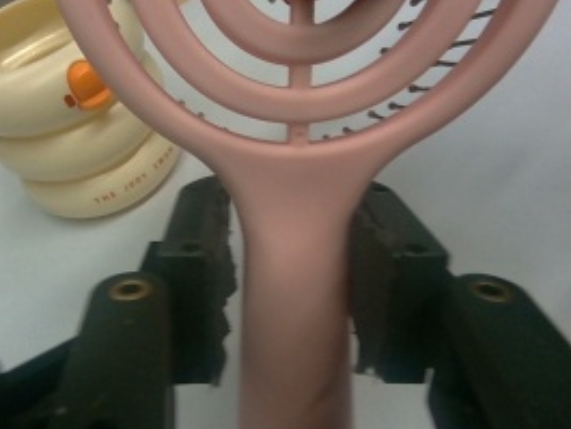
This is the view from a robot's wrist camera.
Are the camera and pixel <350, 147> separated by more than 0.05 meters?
Yep
